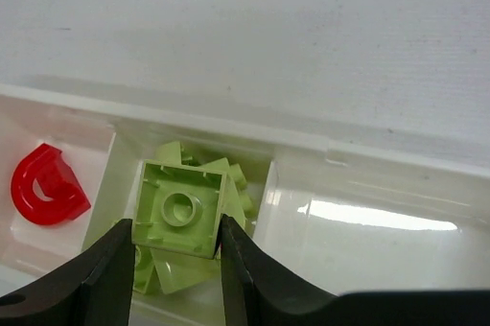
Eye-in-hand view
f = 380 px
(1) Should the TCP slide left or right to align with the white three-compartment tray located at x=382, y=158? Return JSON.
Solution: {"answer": "right"}
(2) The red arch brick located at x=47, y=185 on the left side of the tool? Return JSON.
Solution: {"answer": true}
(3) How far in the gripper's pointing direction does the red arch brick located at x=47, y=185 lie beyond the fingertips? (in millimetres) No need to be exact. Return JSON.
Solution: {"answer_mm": 65}
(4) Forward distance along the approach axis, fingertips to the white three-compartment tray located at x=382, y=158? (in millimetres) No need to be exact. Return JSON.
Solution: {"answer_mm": 20}
